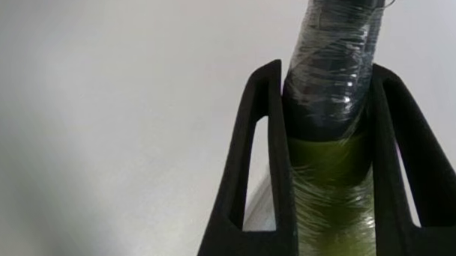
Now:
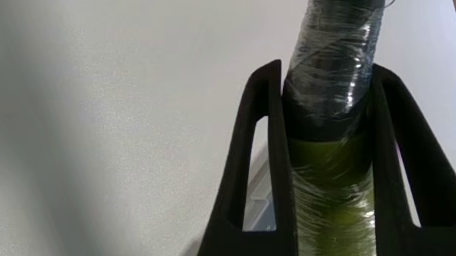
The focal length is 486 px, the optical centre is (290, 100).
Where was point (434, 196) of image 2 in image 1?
on the gripper
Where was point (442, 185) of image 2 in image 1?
on the gripper
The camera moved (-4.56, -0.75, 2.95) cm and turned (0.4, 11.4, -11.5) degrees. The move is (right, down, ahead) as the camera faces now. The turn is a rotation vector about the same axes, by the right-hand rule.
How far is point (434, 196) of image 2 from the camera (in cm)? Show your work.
Same point in image 1: it moves with the camera, so can't triangulate
Estimated depth: about 9.0 cm
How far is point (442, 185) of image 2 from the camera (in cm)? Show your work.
Same point in image 1: it moves with the camera, so can't triangulate
Estimated depth: about 8.9 cm
